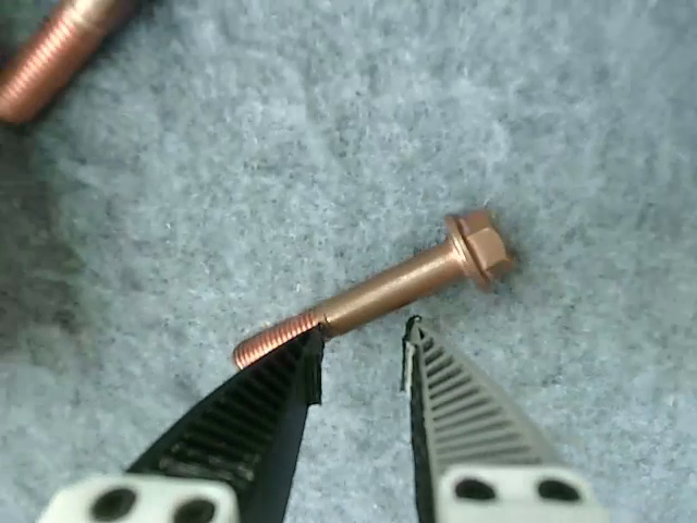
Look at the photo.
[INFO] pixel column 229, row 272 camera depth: 12.3 cm
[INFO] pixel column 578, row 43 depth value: 10.3 cm
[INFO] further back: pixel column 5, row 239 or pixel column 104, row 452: pixel column 104, row 452
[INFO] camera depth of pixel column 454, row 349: 11.4 cm
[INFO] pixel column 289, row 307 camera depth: 12.7 cm
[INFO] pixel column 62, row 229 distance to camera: 11.8 cm
